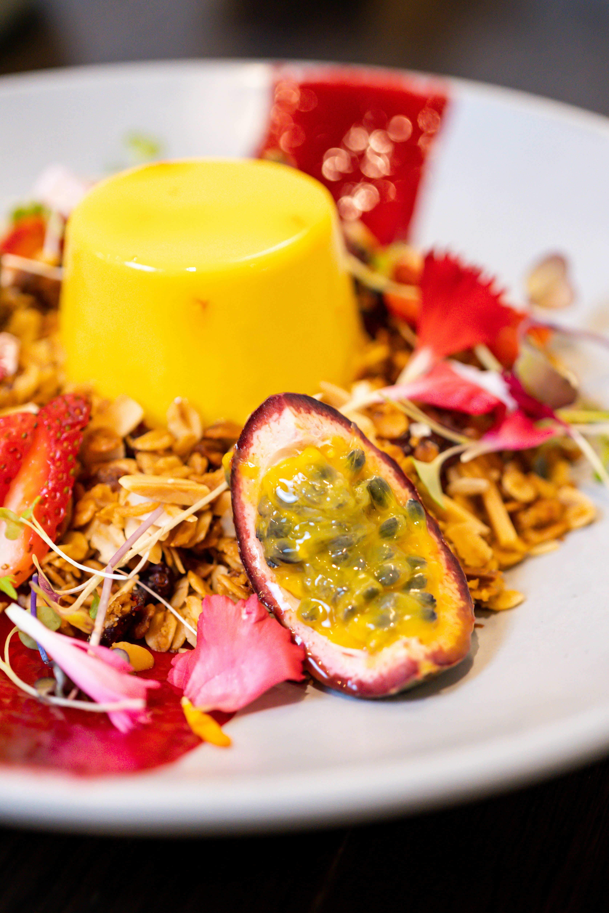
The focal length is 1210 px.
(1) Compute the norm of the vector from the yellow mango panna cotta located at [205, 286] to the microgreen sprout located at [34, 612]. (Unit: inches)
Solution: Approx. 3.0 in
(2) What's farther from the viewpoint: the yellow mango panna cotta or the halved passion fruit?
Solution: The yellow mango panna cotta
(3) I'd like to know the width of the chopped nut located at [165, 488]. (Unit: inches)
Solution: Approx. 0.2 in
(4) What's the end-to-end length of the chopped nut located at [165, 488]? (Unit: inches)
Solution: Approx. 0.7 in
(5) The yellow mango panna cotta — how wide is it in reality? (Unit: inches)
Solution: Approx. 2.5 in
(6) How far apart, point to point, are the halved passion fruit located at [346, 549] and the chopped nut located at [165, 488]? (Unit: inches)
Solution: Approx. 1.6 in
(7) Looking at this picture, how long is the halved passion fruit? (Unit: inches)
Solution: Approx. 2.2 in
